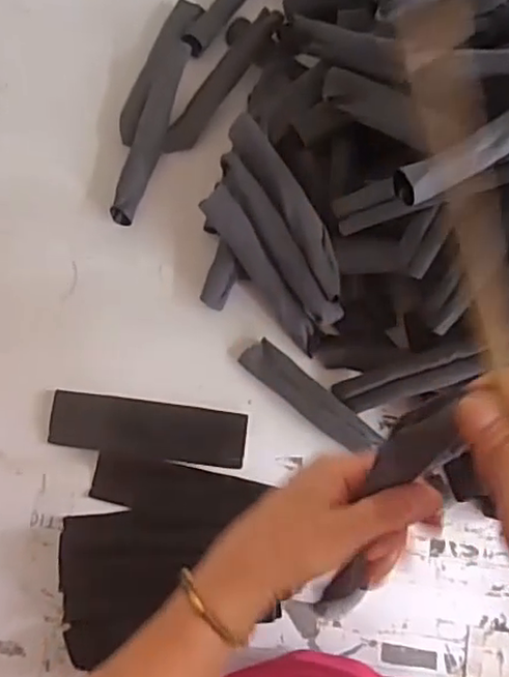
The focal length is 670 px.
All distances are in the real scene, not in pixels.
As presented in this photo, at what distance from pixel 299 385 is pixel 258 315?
8.3 centimetres

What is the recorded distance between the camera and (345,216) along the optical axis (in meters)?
0.618

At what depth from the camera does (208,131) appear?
0.718m

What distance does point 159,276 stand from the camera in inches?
26.80

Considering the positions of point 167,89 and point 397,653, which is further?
point 167,89

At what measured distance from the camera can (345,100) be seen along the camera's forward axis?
2.018 feet

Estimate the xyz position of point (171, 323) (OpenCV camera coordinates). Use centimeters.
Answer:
(-8.4, -1.5, 67.0)

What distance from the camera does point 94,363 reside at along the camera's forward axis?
0.652 meters

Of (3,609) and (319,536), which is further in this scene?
(3,609)

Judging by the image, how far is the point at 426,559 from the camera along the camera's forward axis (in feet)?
2.097

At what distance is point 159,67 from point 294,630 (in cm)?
57.9

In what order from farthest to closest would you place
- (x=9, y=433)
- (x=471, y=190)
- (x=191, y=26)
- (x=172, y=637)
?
(x=191, y=26), (x=9, y=433), (x=471, y=190), (x=172, y=637)

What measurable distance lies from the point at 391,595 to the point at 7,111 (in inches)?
24.91

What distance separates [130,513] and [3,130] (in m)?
0.424

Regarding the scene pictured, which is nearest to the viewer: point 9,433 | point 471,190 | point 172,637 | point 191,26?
point 172,637

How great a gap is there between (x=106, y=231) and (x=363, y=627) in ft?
1.506

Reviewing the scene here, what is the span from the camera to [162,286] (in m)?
0.679

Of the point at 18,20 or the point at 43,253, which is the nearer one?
the point at 43,253

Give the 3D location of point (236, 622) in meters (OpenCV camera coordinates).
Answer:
(-0.011, 0.162, 0.380)

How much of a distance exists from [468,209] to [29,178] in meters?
0.438

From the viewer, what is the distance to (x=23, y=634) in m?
0.598

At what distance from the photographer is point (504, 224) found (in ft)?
1.836

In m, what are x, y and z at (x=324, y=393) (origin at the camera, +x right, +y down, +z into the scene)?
(0.066, 0.053, 0.642)
